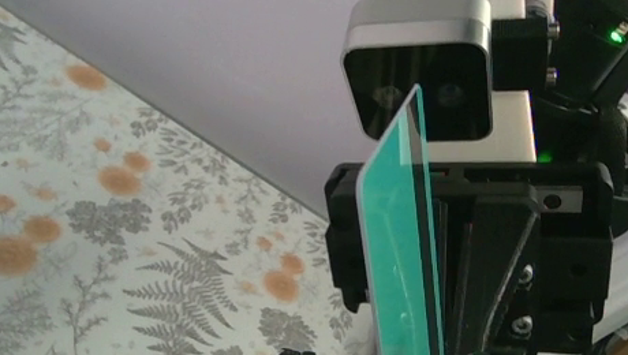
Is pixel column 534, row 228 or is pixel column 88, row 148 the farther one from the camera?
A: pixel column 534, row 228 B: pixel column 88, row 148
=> B
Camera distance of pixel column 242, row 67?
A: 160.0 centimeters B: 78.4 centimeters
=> B
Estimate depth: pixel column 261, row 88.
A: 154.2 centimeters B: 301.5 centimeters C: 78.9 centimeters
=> C
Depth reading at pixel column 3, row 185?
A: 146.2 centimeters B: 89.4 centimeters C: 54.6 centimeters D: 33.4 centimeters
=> C
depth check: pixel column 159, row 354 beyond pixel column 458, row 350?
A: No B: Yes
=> B
